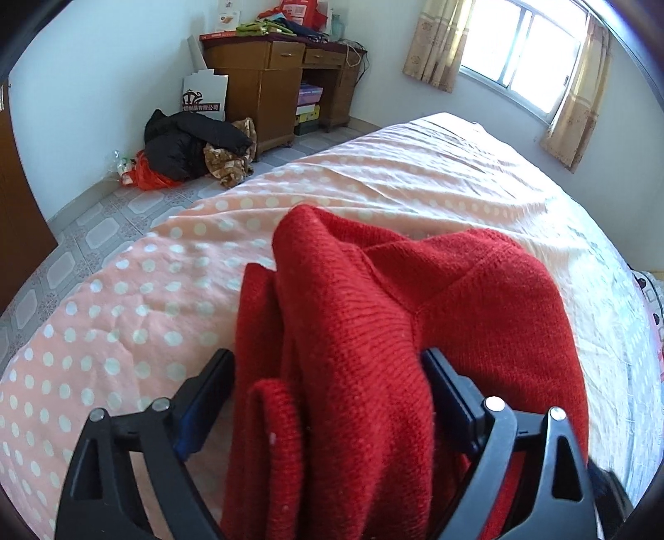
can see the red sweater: Y.
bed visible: Y.
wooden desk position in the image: [270, 83]
